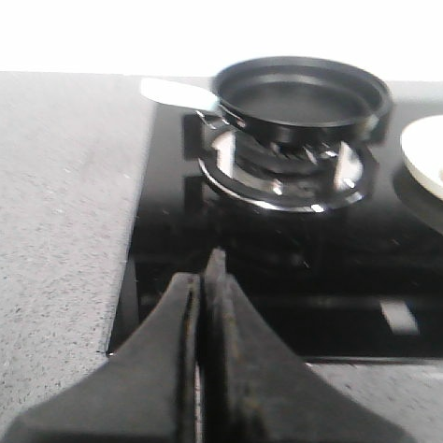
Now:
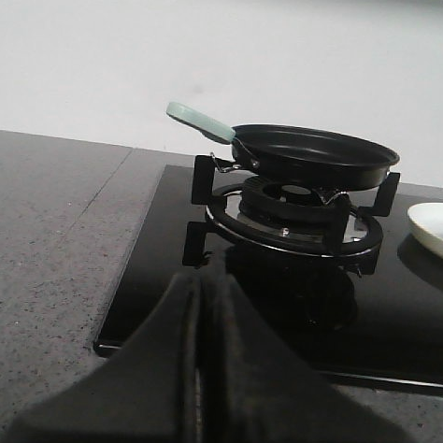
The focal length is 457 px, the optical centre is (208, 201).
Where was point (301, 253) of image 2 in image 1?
[293, 209]
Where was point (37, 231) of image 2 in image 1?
[41, 213]
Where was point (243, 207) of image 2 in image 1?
[236, 158]
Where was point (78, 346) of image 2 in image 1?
[92, 351]
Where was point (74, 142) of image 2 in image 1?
[62, 76]
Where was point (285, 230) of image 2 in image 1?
[277, 182]
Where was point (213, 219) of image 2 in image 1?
[207, 174]
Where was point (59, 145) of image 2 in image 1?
[47, 84]
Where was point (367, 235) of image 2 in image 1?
[361, 173]
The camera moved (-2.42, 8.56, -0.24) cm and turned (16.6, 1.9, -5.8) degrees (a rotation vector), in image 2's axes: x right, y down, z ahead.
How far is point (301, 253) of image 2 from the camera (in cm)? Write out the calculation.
Same point in image 1: (293, 209)
Lens distortion: small
Corrected for the turn = (293, 209) rotated by (-16.6, -1.9, 5.8) degrees = (273, 354)
Shift in y = 354 − 253 = 101 px
Pixels from centre = 354 − 201 = 153 px
Depth = (focal length × move down − pixels from centre × move ahead) ÷ shift = (457 × 8.56 − 153 × (-0.24)) ÷ 101 = (3911.92 − (-36.72)) ÷ 101 = 3948.64 ÷ 101 = 39.1 cm
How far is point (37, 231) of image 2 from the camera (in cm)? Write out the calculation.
Same point in image 1: (41, 213)
Lens distortion: small
Corrected for the turn = (41, 213) rotated by (-16.6, -1.9, 5.8) degrees = (8, 332)
Shift in y = 332 − 231 = 101 px
Pixels from centre = 332 − 201 = 131 px
Depth = (focal length × move down − pixels from centre × move ahead) ÷ shift = (457 × 8.56 − 131 × (-0.24)) ÷ 101 = (3911.92 − (-31.44)) ÷ 101 = 3943.36 ÷ 101 = 39.0 cm
